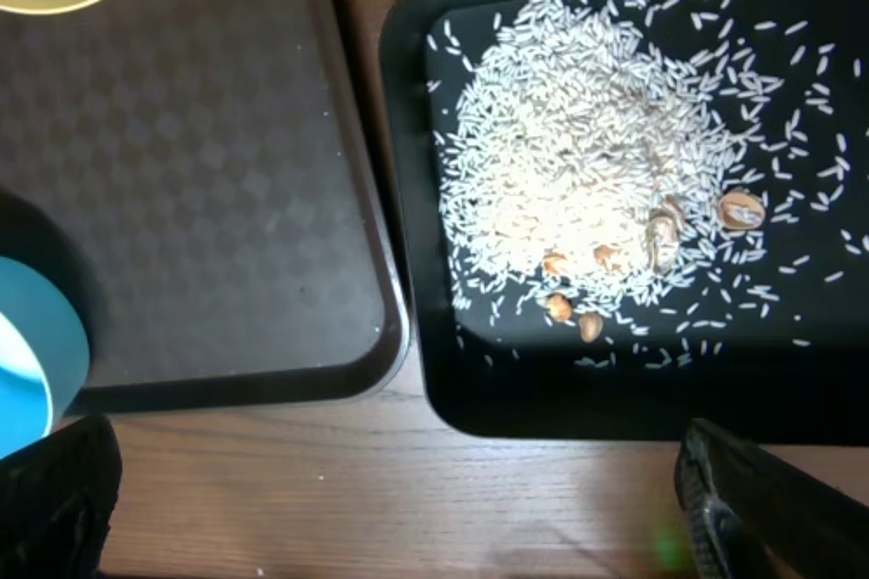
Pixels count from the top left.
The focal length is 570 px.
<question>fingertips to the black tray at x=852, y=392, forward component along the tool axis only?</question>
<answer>12.4 cm</answer>
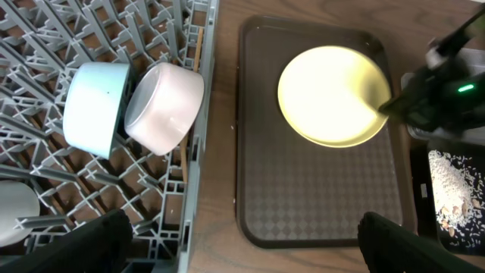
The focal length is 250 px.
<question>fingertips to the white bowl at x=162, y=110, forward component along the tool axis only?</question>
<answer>17.8 cm</answer>
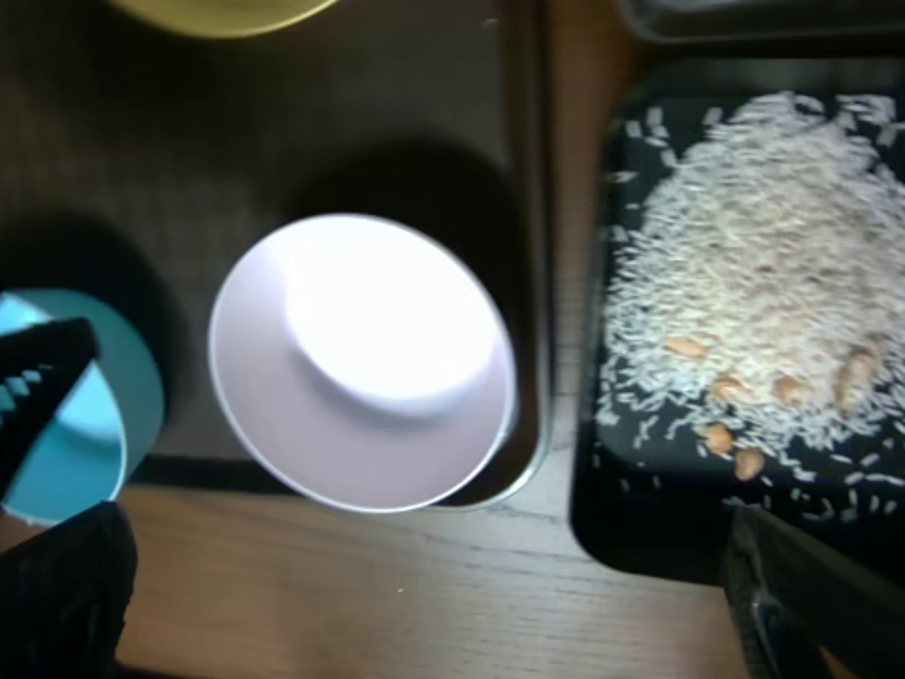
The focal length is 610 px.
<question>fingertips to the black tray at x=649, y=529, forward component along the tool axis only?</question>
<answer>13.2 cm</answer>
